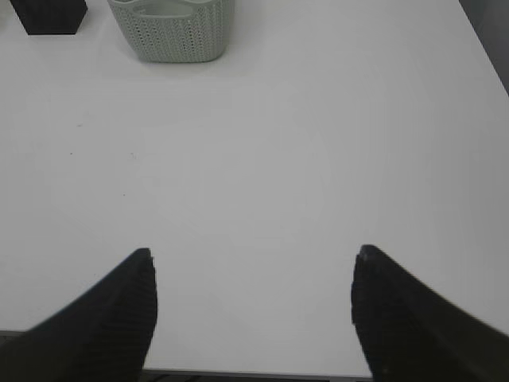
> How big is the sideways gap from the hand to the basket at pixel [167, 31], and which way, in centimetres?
Left: 9.6 cm.
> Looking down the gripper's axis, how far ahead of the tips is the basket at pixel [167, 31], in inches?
16.1 in.
